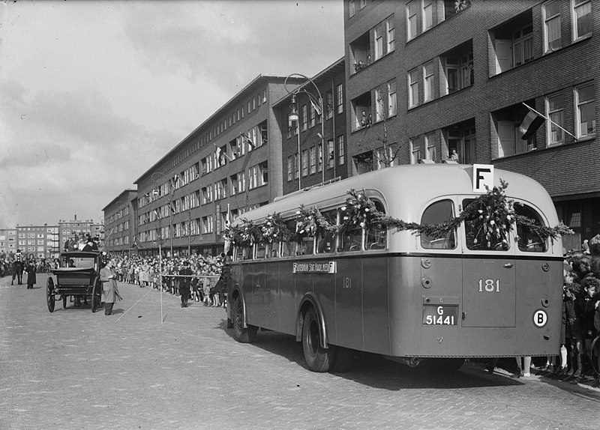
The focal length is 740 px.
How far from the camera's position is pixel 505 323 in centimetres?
970

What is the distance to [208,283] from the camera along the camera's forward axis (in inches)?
1216

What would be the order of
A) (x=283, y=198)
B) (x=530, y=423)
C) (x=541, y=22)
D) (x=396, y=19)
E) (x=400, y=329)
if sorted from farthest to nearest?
(x=396, y=19)
(x=541, y=22)
(x=283, y=198)
(x=400, y=329)
(x=530, y=423)

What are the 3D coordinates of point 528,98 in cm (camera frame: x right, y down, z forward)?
(736, -376, 2384)

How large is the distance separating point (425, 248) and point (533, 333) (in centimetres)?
188

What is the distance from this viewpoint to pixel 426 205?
973 cm

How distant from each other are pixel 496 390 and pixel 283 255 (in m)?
5.06

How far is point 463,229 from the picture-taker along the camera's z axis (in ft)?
32.0

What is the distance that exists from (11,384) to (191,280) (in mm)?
21870

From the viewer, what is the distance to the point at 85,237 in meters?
40.1

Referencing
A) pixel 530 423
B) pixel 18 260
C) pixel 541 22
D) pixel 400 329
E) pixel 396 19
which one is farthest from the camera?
pixel 18 260

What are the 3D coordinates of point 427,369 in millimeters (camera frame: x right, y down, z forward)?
(2078, 2531, 12086)

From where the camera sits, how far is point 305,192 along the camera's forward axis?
1352 cm

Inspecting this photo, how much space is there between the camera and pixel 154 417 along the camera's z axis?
27.6 feet

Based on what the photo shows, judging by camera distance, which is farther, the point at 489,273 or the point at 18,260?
the point at 18,260

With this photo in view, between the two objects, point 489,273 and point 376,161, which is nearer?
point 489,273

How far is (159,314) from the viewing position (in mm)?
25797

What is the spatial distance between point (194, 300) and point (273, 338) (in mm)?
16949

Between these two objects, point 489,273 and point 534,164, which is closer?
point 489,273

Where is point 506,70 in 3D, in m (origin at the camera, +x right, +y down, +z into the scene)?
(7.09, -4.98, 25.38)

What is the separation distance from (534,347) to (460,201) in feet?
7.14

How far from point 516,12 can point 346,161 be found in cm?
1805

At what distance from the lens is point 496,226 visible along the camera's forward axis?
9633 mm
